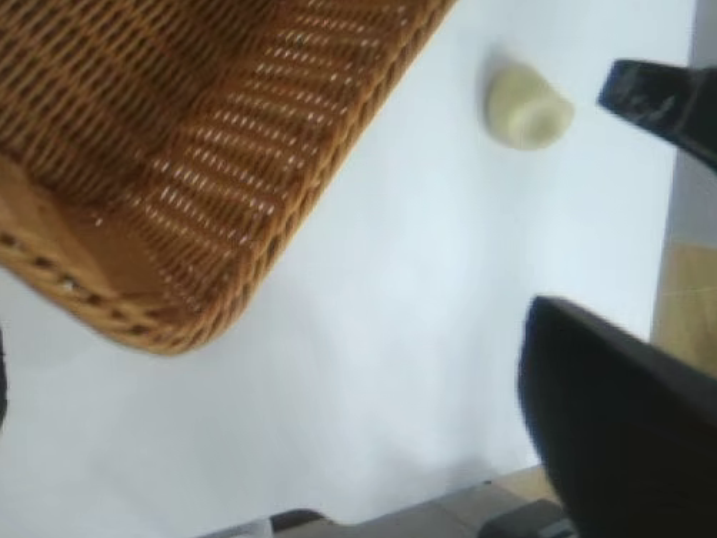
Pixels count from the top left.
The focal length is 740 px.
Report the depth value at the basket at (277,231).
Maybe 11.0 inches.
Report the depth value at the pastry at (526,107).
Maybe 19.3 inches.
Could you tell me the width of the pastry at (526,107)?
I'd estimate 2.3 inches.
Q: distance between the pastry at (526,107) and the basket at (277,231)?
I'd say 11.0 inches.
